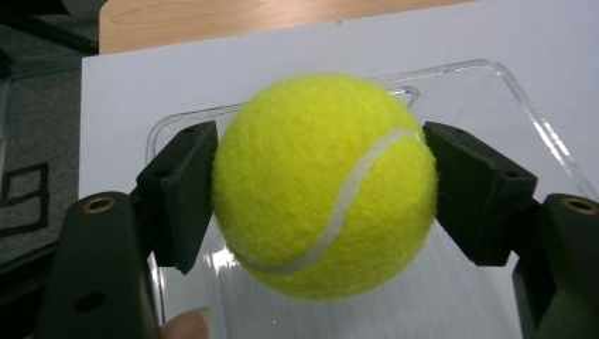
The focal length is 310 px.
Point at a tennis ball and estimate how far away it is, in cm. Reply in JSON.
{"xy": [325, 175], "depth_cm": 7.6}
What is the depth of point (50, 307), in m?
0.049
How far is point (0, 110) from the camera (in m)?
1.072
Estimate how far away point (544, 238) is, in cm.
6.8
